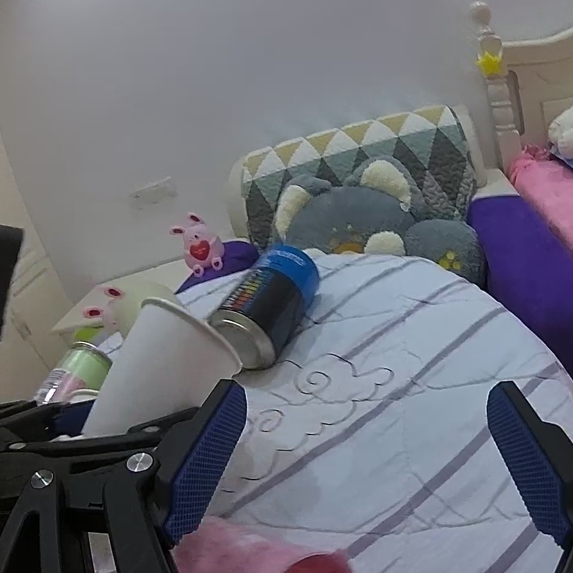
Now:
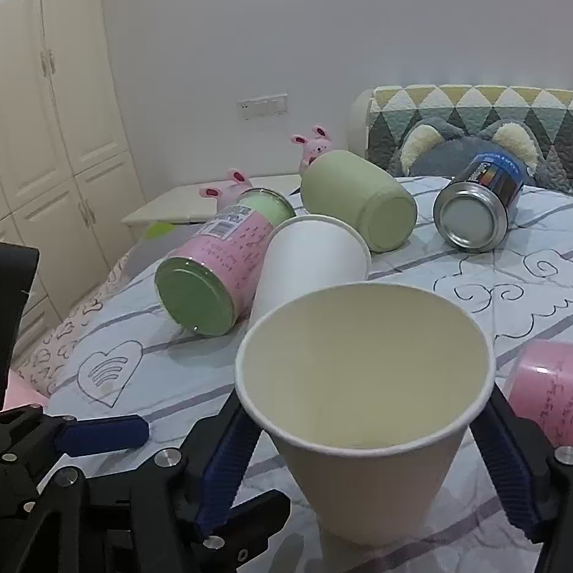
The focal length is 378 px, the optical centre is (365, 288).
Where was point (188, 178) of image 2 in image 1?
[105, 274]
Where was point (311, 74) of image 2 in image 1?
[188, 153]
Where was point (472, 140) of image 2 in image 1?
[339, 190]
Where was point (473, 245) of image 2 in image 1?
[251, 365]
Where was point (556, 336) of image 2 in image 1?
[295, 474]
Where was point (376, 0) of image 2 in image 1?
[232, 65]
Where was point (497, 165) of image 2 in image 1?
[272, 268]
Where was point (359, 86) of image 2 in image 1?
[234, 155]
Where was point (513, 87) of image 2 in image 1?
[380, 119]
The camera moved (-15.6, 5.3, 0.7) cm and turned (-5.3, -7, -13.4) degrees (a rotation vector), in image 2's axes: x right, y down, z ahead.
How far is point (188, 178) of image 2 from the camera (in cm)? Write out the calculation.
Match in image 1: (105, 274)
Lens distortion: too large to triangulate
Estimated depth: about 164.3 cm
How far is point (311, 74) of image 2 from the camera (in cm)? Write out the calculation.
Match in image 1: (188, 153)
Lens distortion: too large to triangulate
Estimated depth: about 118.3 cm
